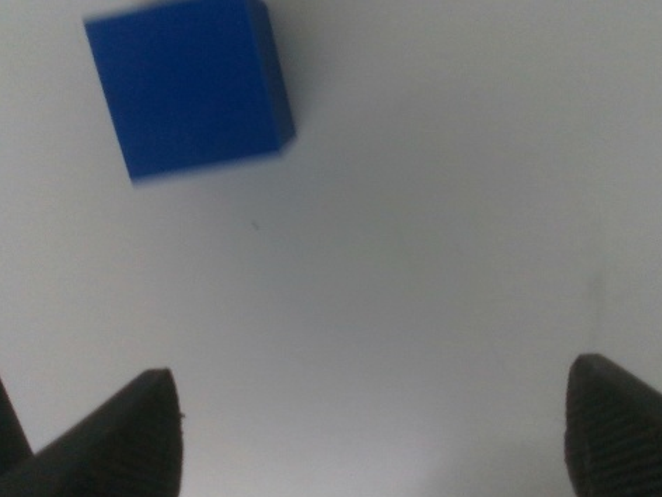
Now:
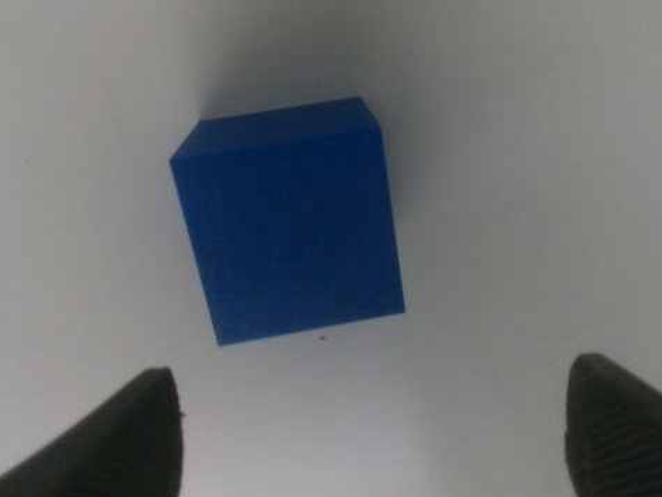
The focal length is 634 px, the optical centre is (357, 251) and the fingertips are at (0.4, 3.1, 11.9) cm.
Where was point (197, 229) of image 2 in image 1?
[106, 74]
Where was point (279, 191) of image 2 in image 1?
[168, 45]
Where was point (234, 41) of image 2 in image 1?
out of view
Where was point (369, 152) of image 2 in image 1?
[246, 17]
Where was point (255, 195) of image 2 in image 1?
[150, 48]
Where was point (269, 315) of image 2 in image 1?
[167, 149]
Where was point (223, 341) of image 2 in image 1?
[134, 175]
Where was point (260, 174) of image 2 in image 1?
[152, 31]
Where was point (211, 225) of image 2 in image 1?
[117, 73]
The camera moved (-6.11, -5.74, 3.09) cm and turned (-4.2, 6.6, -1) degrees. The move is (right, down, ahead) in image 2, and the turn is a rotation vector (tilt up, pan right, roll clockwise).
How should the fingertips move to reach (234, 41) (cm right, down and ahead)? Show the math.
Match in image 1: out of view, so can't triangulate
Depth by eye ~ 17.3 cm
Right of the camera = (x - centre x) * depth / focal length = (234 - 357) * 17.3 / 634 = -3.4 cm
Down from the camera = (y - centre y) * depth / focal length = (41 - 251) * 17.3 / 634 = -5.7 cm
From the fingertips = (right, down, depth) - fingertips = (-3.4, -5.7, 17.3) - (0.4, 3.1, 11.9) = (-3.8, -8.8, 5.4) cm
Between the fingers? no
